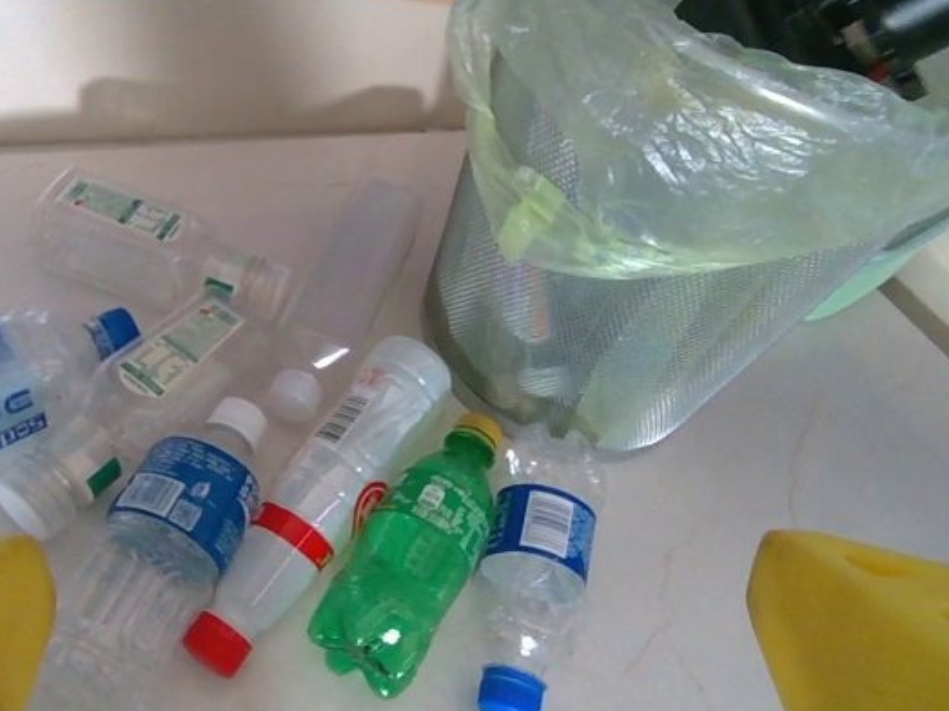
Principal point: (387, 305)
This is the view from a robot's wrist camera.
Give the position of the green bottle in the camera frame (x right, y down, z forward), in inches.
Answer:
[0.5, 5.0, 13.6]
